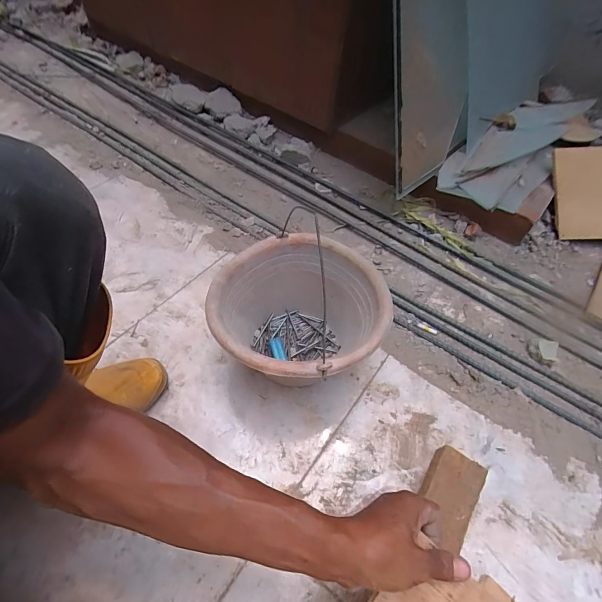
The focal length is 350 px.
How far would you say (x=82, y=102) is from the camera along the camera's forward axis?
113.8cm

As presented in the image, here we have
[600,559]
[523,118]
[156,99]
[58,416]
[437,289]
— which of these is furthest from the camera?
[156,99]

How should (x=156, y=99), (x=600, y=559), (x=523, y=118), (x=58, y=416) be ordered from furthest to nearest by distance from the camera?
1. (x=156, y=99)
2. (x=523, y=118)
3. (x=600, y=559)
4. (x=58, y=416)

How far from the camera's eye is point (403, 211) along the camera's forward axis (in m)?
0.881

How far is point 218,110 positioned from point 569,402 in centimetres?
118.4

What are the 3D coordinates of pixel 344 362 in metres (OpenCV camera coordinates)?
(0.056, 0.078, 0.449)

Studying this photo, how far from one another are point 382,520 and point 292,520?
3.06 inches

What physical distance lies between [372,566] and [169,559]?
1.023ft

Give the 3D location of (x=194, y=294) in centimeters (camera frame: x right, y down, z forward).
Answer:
(-21.5, -1.2, 70.7)

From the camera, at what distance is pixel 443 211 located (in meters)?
0.884

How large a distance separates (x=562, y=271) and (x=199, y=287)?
0.815 metres

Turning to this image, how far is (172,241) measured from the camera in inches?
31.25

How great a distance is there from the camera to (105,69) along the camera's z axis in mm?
1290

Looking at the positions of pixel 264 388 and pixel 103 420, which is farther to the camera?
pixel 264 388

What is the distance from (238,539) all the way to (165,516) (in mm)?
59

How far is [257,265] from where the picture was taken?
58.1cm

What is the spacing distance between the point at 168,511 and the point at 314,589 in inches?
11.52

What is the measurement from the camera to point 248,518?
27.4 centimetres

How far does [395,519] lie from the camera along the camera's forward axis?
0.297 meters

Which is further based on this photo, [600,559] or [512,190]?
[512,190]

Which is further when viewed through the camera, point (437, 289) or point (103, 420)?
point (437, 289)

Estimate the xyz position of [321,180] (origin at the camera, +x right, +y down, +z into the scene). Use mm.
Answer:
(56, -326, 952)

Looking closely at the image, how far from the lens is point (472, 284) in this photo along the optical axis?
768 mm
